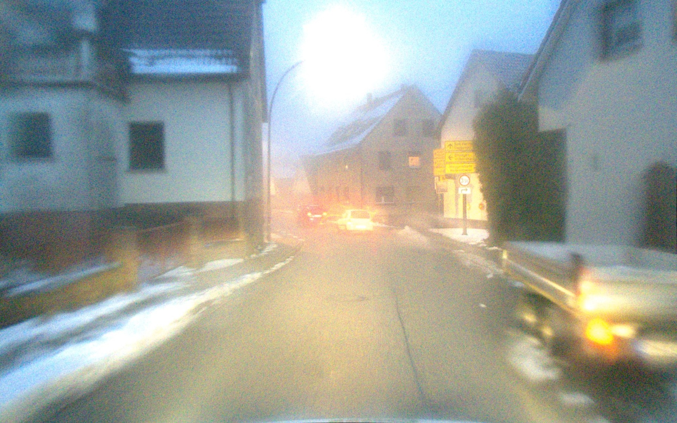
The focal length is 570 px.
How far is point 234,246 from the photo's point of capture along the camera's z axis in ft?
48.4

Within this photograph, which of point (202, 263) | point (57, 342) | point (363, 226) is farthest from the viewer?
point (363, 226)

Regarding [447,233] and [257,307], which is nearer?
[257,307]

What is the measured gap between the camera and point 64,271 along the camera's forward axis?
8407 mm

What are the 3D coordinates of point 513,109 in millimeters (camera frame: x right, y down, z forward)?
(5998, -3315, 20128)

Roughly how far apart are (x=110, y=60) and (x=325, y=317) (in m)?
9.41

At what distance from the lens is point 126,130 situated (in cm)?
1511

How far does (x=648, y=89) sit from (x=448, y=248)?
1187 centimetres

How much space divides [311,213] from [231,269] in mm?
31589

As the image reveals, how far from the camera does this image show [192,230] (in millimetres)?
12872

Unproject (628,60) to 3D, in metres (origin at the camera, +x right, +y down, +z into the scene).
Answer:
(6.14, -3.04, 12.31)

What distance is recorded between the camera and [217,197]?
50.3 ft

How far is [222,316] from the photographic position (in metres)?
7.92

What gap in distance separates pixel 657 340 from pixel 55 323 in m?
6.35

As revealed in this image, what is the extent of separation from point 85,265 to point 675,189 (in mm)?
10167

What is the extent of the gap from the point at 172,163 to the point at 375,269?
19.8ft

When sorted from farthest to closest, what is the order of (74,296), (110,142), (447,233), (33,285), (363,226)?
(363,226) → (447,233) → (110,142) → (74,296) → (33,285)

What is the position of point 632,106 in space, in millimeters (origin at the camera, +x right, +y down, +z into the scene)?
(6211, -2091, 12256)

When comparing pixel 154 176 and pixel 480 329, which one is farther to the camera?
pixel 154 176

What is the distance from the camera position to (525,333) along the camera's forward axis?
7.03m

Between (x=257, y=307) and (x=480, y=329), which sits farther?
(x=257, y=307)

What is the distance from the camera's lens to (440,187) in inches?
1372

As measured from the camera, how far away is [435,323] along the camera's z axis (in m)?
7.65
